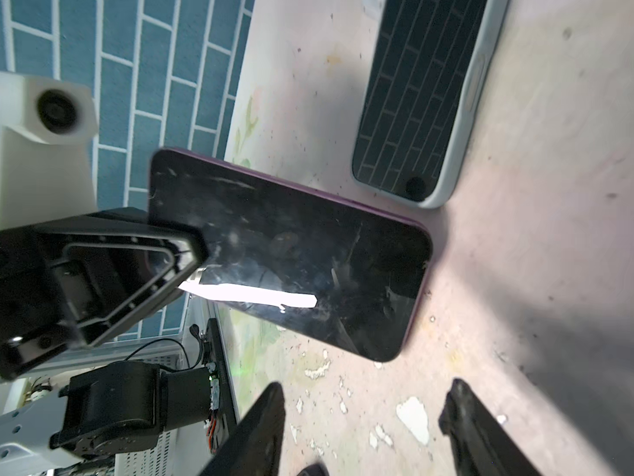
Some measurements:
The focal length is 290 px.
From the tips of the fingers, how far forward along the approach axis is the phone located at (x=300, y=244)? I need it in mm.
The along-axis distance from the fingertips to the phone located at (x=300, y=244) works out to 59 millimeters.
The gripper should point straight at the phone located at (x=300, y=244). How far must it move in each in-plane direction? I need it in mm.
The end effector points straight at the phone located at (x=300, y=244) after shifting 27 millimeters to the left and 19 millimeters up.
